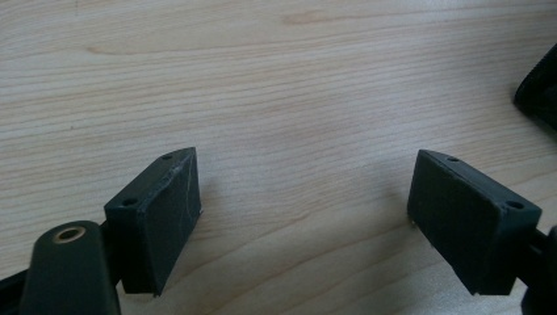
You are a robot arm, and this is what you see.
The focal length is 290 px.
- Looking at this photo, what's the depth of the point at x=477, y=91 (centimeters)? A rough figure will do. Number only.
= 12
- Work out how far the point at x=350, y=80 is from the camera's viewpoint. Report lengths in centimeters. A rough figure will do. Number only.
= 12
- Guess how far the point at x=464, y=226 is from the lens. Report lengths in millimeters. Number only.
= 69
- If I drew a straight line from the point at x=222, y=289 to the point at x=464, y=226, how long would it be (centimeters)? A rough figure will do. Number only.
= 7
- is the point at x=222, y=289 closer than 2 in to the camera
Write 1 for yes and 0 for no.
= 0
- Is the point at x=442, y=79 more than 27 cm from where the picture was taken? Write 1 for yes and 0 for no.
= 0
